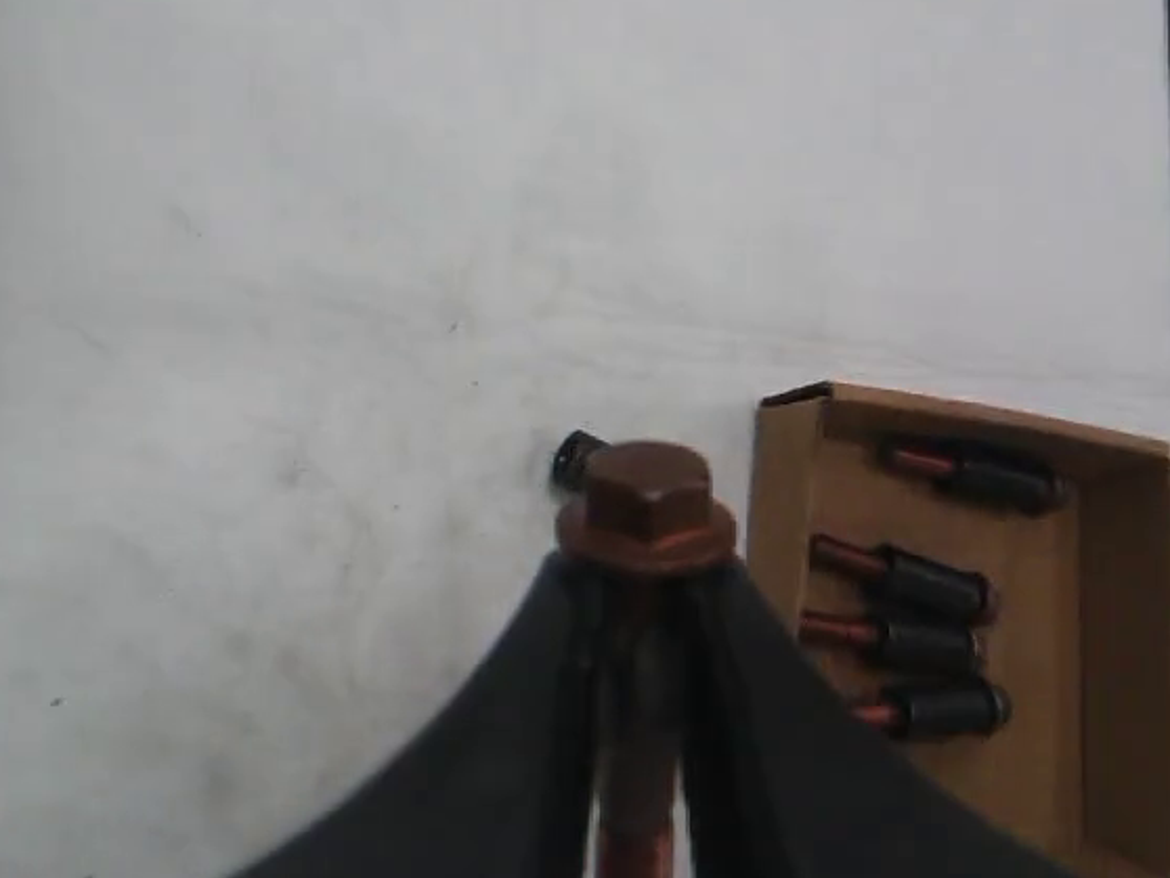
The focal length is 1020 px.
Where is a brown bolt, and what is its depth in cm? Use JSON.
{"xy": [648, 518], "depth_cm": 10.7}
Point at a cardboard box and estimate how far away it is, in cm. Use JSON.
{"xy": [1087, 776], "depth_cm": 37.6}
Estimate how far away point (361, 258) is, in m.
0.290
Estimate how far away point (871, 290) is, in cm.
36.9
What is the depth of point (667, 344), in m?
0.329
